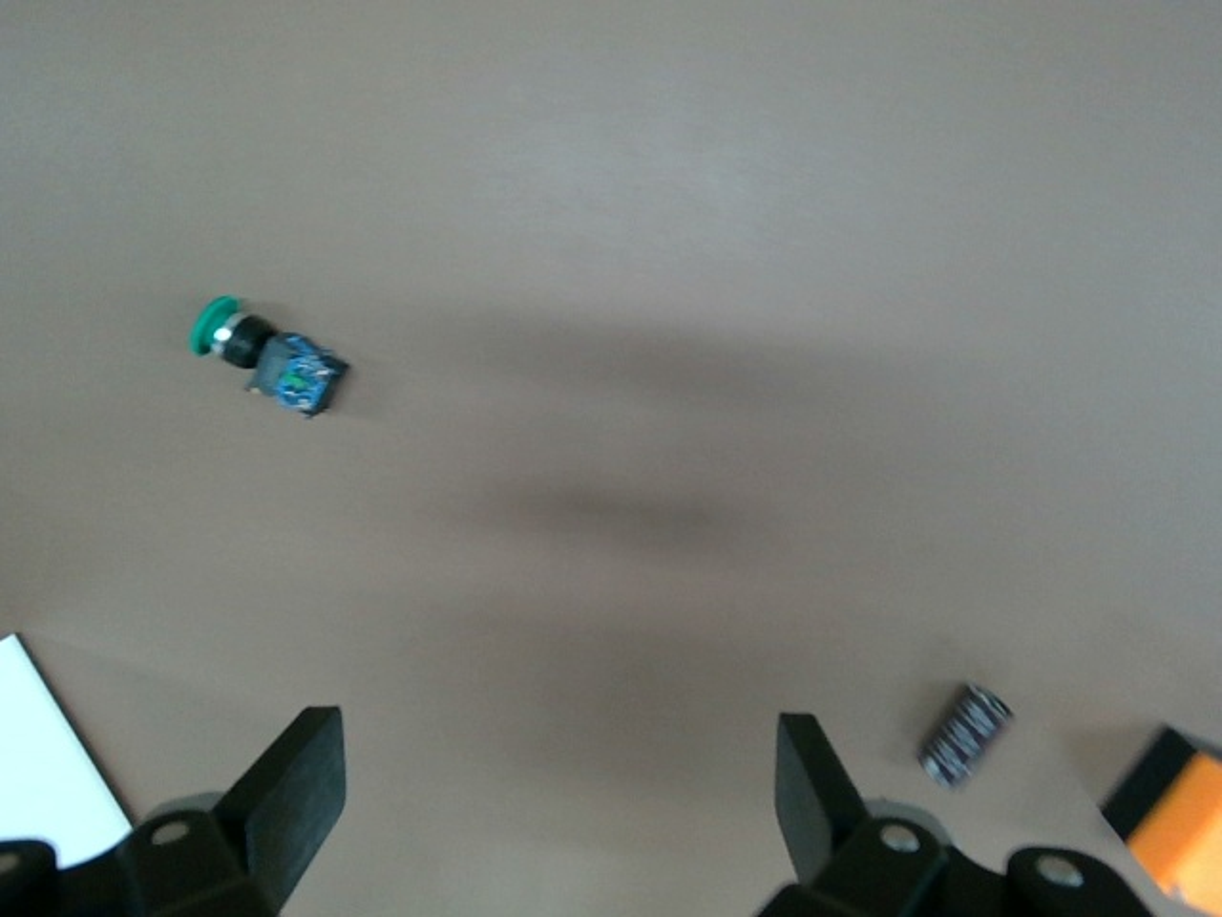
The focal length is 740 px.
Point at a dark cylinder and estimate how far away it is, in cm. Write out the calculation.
Location: (951, 753)
Edges: (935, 778), (992, 694)
Apparent size = √((992 - 935)² + (778 - 694)²) = 102 px
True size ≈ 6.5 cm
Depth = focal length × true size / apparent size = 740 × 6.5 / 102 = 47.2 cm
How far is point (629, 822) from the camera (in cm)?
51.5
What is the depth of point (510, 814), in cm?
51.9
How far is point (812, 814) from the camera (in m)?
0.12
